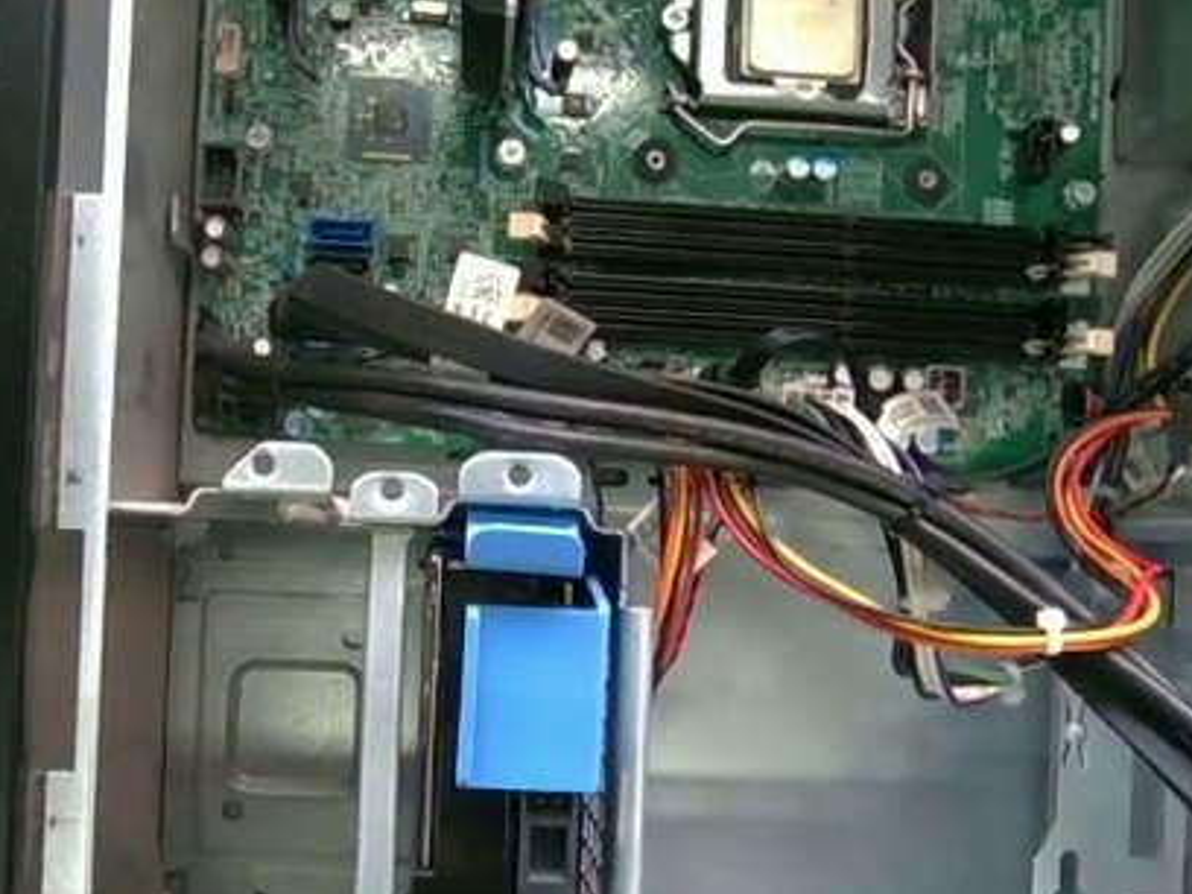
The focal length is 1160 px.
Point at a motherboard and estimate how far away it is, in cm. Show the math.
Location: (655, 89)
Edges: (204, 132), (1103, 140)
Apparent span = √((1103 − 204)² + (140 − 132)²) = 899 px
True span ≈ 24.7 cm
Distance from the camera = focal length × true span / apparent span = 1160 × 24.7 / 899 = 31.9 cm
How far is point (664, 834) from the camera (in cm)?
32.5
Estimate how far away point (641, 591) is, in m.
0.257
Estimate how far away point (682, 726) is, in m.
0.326
